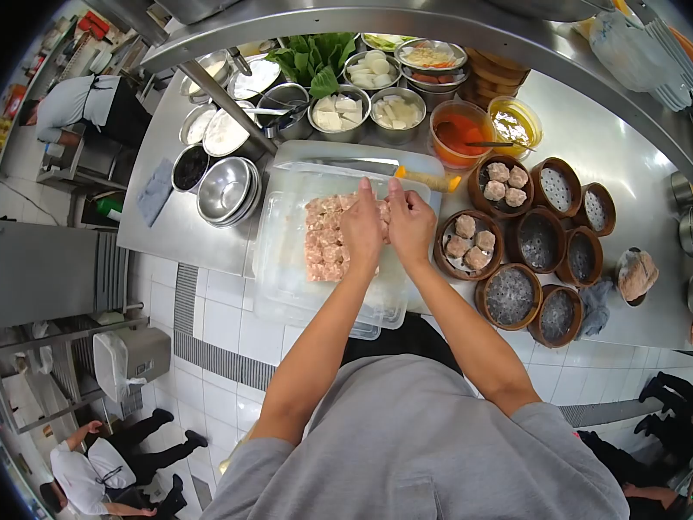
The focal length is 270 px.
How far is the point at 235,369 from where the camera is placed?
1486 millimetres

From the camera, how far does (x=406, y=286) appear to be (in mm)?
538

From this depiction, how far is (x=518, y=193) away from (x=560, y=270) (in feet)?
0.706

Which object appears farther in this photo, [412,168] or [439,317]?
[412,168]

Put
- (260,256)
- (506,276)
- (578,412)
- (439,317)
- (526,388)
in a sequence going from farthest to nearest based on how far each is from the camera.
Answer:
(578,412)
(260,256)
(506,276)
(439,317)
(526,388)

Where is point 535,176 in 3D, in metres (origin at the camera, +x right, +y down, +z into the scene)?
(0.421, -0.198, 0.471)

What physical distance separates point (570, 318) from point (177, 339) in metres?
2.082

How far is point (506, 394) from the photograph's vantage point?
28.8 centimetres

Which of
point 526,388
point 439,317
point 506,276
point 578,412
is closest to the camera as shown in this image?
point 526,388

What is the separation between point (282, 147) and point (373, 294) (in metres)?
0.405

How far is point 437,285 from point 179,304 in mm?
1766

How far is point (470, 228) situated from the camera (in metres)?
0.487

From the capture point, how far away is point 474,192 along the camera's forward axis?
1.683 feet

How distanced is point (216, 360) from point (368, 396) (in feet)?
5.100

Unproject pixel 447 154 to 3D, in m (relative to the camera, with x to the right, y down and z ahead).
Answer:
(0.229, -0.251, 0.558)

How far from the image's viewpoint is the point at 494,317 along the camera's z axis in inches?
19.78

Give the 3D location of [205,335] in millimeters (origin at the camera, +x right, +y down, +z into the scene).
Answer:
(-931, 471, 1518)

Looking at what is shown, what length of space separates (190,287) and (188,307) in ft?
0.446

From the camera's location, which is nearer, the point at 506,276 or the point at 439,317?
the point at 439,317

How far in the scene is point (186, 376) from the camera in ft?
4.839

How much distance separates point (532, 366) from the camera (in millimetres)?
1231

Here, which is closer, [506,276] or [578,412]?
[506,276]

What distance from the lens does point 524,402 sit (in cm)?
24.2
